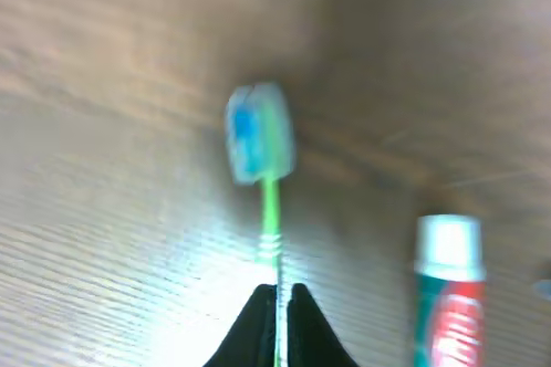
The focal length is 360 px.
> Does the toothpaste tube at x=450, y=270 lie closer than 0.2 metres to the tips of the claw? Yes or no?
yes
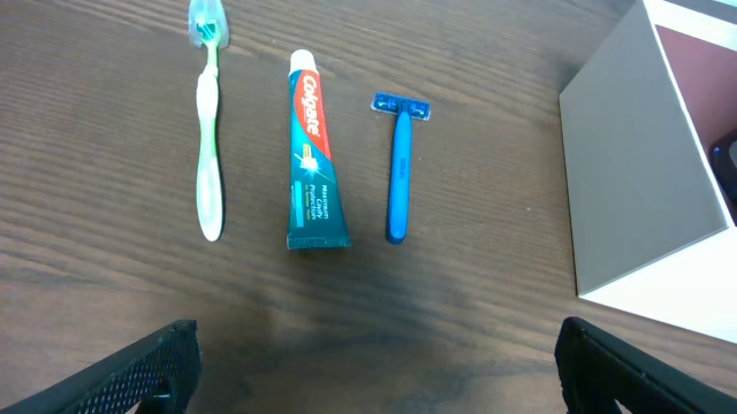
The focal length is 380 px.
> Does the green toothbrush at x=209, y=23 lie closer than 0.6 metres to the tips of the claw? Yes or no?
yes
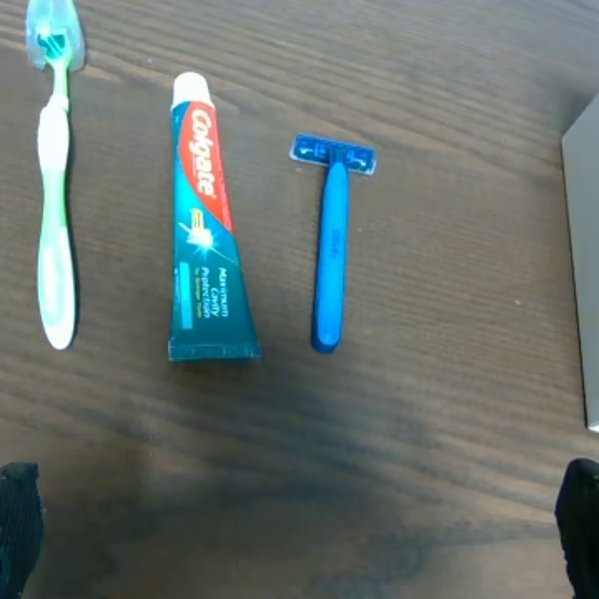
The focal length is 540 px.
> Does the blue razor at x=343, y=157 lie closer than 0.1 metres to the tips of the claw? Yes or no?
no
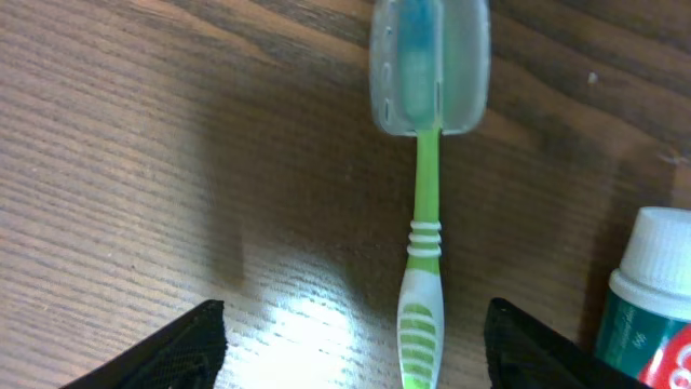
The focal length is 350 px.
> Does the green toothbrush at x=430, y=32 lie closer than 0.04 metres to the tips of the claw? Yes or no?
no
